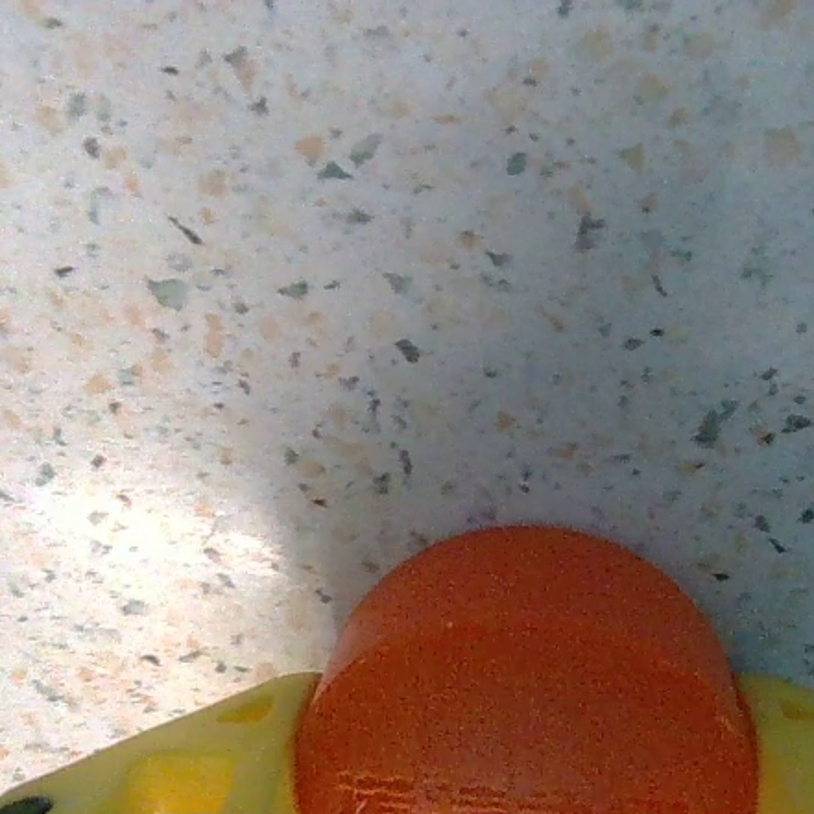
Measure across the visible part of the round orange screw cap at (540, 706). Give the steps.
Physical size ≈ 4.5 cm
Edge pixels: (311, 706), (741, 706)
Size in pixels = 741 - 311 = 430 px
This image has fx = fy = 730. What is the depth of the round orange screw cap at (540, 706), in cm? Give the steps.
Depth = focal length * physical size / size in pixels = 730 * 4.5 / 430 = 7.6 cm
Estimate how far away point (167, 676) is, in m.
0.099
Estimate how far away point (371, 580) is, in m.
0.091
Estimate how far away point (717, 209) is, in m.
0.073
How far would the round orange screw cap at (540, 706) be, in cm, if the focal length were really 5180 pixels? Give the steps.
Depth = focal length * physical size / size in pixels = 5180 * 4.5 / 430 = 54.2 cm
